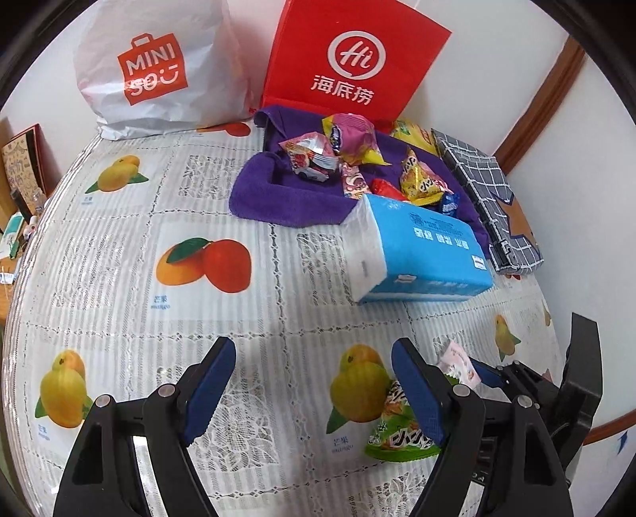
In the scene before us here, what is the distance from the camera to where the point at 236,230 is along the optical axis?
0.21 metres

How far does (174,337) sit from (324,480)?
151 mm

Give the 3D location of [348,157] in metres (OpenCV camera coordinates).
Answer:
(0.044, -0.149, 0.280)

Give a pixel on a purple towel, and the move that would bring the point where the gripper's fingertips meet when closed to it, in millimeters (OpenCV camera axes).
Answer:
(274, 195), offset (-34, -106, 76)

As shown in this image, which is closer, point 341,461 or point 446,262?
point 341,461

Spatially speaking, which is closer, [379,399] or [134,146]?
[379,399]

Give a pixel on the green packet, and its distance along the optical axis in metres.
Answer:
[398, 430], 0.137 metres

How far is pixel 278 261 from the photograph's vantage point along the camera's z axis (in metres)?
0.21

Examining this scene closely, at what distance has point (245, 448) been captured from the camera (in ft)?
0.42

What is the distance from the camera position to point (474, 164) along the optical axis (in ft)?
1.44

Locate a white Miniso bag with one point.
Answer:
(155,68)

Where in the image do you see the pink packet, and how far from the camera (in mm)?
(457, 360), 191 mm

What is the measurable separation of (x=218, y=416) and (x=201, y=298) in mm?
89

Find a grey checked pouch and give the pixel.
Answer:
[489, 195]

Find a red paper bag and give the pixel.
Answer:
[354, 60]

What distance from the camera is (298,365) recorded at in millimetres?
172

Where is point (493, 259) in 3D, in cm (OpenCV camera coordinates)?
(30.5, -2.8, 33.0)

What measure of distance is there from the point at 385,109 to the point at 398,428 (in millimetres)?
421

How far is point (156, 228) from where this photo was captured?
18.9 cm

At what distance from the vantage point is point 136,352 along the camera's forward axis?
0.14 meters

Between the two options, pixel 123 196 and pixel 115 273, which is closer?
pixel 115 273

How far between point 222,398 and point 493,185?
2.130ft

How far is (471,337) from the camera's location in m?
0.24
